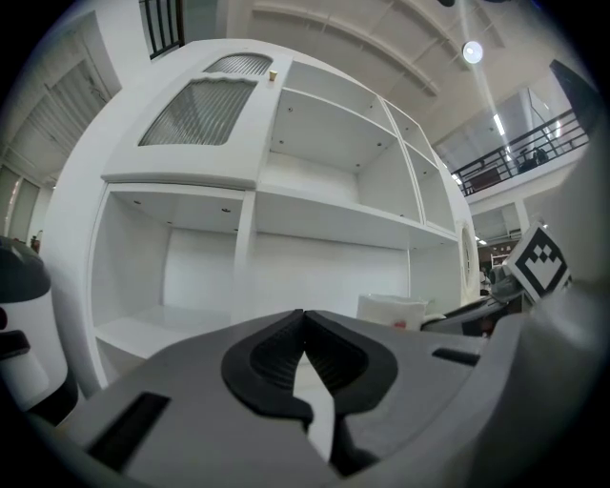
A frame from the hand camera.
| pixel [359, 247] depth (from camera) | 21.1 in |
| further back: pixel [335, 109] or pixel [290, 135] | pixel [290, 135] |
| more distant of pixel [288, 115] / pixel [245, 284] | pixel [288, 115] |
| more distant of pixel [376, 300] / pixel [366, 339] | pixel [376, 300] |
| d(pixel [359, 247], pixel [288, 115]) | 20.1 in |
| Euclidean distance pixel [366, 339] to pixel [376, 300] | 4.7 in |
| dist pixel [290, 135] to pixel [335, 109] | 6.8 in |
